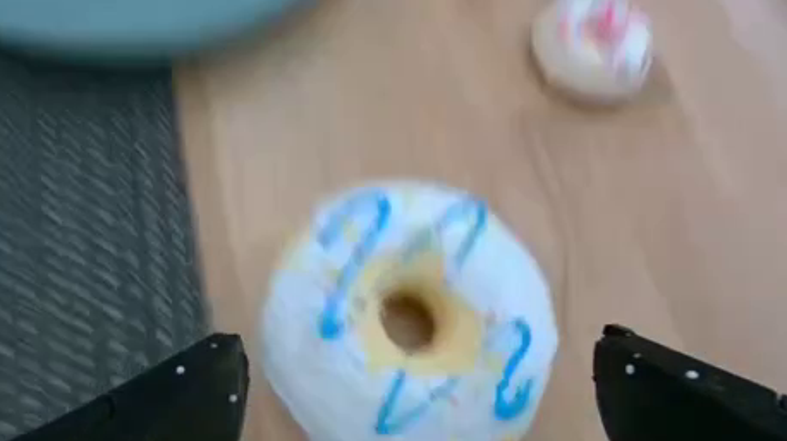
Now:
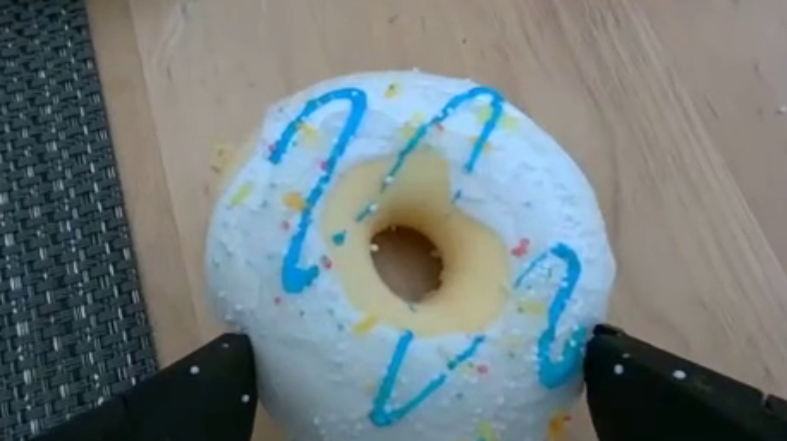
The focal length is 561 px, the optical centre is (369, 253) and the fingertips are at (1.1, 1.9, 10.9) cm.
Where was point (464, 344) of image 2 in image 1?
[444, 382]
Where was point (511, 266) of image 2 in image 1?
[482, 332]
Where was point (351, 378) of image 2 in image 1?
[362, 400]
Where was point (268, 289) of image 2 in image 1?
[308, 333]
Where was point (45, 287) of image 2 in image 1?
[140, 319]
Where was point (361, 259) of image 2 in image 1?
[375, 318]
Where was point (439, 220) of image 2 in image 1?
[434, 295]
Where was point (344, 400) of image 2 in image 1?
[356, 415]
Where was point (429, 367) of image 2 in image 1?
[417, 397]
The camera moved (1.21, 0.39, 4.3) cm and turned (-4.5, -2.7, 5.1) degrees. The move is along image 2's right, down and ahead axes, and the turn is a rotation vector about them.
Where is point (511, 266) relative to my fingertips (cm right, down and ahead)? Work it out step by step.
Same point in image 1: (482, 332)
Lens distortion: small
Corrected for the turn = (482, 332) rotated by (4.5, 2.7, -5.1) degrees = (514, 277)
Disparity in y = 277 - 266 = 11 px
Pixels from centre = 277 - 253 = 24 px
Depth = (focal length * move down - pixels from centre * move ahead) / disparity = (561 * 0.39 - 24 * 4.3) / 11 = (218.79 - 103.2) / 11 = 115.59 / 11 = 10.5 cm
Right of the camera = (x - centre x) * depth / focal length = (511 - 369) * 10.5 / 561 = 2.7 cm
Down from the camera = (y - centre y) * depth / focal length = (266 - 253) * 10.5 / 561 = 0.2 cm
From the fingertips = (right, down, depth) - fingertips = (2.7, 0.2, 10.5) - (1.1, 1.9, 10.9) = (1.6, -1.7, -0.4) cm
Would closing now pinch that exact spot? maybe
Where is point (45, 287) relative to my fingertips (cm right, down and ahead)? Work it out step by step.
Same point in image 1: (140, 319)
Lens distortion: small
Corrected for the turn = (140, 319) rotated by (4.5, 2.7, -5.1) degrees = (176, 292)
Disparity in x = 176 - 45 = 131 px
Pixels from centre = 176 - 369 = -193 px
Depth = (focal length * move right - pixels from centre * move ahead) / disparity = (561 * 1.21 - (-193) * 4.3) / 131 = (678.81 - (-829.9)) / 131 = 1508.71 / 131 = 11.5 cm
Right of the camera = (x - centre x) * depth / focal length = (45 - 369) * 11.5 / 561 = -6.6 cm
Down from the camera = (y - centre y) * depth / focal length = (287 - 253) * 11.5 / 561 = 0.7 cm
From the fingertips = (right, down, depth) - fingertips = (-6.6, 0.7, 11.5) - (1.1, 1.9, 10.9) = (-7.7, -1.2, 0.6) cm
Would closing now pinch that exact spot? no
